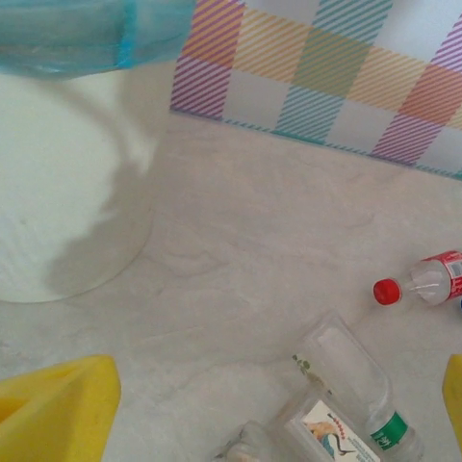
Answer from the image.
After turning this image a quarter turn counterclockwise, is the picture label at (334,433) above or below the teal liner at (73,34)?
above

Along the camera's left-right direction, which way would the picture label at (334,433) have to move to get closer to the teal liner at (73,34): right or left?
left

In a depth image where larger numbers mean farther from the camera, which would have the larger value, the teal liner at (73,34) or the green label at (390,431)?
the green label

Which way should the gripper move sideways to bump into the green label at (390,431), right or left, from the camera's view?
right

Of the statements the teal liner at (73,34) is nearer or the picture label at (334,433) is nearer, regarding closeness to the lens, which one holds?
the teal liner is nearer

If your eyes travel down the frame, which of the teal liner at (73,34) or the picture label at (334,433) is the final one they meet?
the picture label

